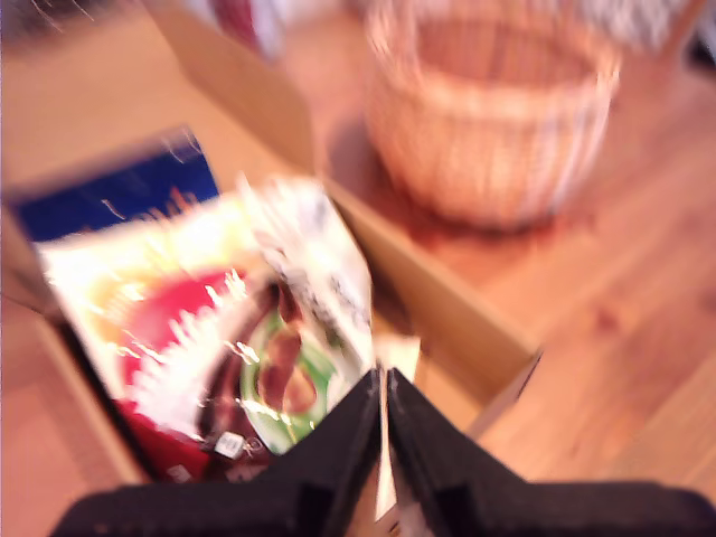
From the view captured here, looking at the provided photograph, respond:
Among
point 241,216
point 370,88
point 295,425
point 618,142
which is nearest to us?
point 295,425

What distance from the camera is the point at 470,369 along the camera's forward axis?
34.2 centimetres

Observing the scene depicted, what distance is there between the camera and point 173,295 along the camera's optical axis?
0.285 meters

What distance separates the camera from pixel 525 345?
28.4 centimetres

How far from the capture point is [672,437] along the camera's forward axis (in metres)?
0.320

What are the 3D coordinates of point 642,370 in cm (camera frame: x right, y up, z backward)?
(19.1, -6.6, -35.2)

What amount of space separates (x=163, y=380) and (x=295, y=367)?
0.220ft

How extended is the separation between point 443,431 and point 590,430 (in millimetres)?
270

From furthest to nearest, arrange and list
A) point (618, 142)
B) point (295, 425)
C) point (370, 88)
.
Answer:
1. point (618, 142)
2. point (370, 88)
3. point (295, 425)

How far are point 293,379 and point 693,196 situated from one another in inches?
16.64

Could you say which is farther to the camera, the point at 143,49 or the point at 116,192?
the point at 143,49

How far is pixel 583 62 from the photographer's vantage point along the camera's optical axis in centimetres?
42.0

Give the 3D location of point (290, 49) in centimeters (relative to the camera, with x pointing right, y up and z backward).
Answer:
(-9.6, 28.6, -64.6)

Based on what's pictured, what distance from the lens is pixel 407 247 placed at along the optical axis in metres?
0.333

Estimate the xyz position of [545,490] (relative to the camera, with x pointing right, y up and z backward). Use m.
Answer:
(0.020, -0.024, -0.056)

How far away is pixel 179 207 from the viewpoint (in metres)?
0.312

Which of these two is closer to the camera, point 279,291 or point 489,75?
point 279,291

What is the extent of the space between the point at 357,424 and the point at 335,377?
0.614ft

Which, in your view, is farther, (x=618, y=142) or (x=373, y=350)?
(x=618, y=142)

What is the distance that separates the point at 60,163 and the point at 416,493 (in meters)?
0.385

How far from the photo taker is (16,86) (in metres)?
0.417

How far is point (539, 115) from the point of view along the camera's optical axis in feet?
1.125

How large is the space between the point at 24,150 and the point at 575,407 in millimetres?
434
